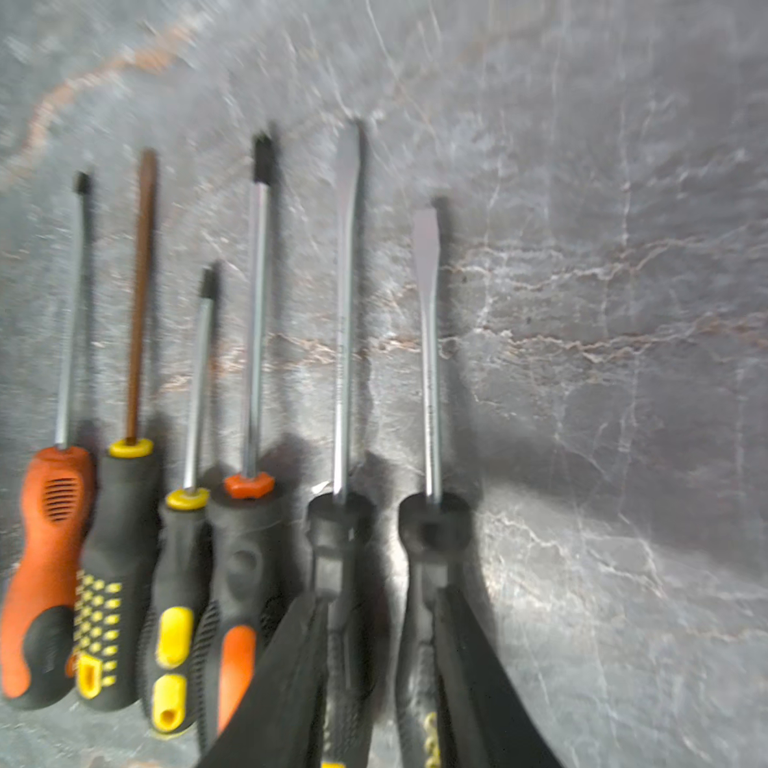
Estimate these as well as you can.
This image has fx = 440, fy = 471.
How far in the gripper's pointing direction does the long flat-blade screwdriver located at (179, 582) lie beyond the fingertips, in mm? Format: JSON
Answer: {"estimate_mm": 42}
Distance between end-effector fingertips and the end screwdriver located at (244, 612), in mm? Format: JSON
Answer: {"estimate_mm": 60}
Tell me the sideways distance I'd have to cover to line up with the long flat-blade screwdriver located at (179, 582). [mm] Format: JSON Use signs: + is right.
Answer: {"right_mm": -69}
